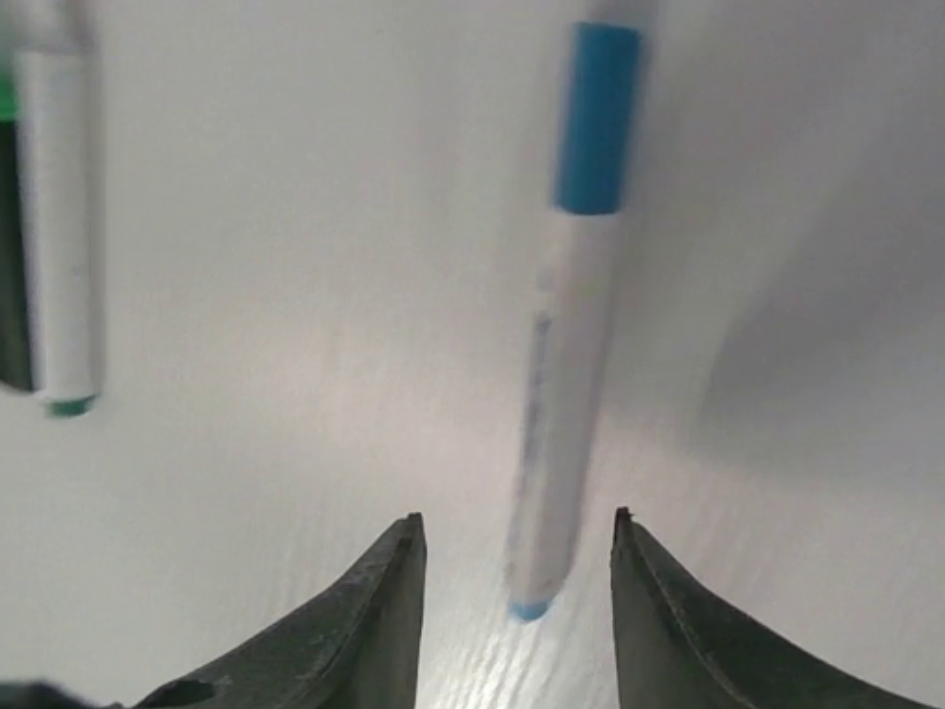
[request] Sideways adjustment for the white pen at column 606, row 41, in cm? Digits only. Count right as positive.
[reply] 1.5
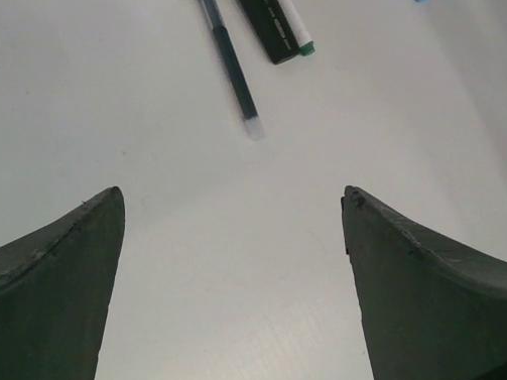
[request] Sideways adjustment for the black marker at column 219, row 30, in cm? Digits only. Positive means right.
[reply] -1.0
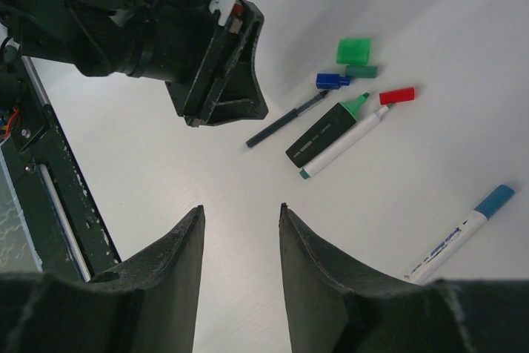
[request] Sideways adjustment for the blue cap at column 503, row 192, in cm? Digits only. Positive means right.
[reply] 21.5
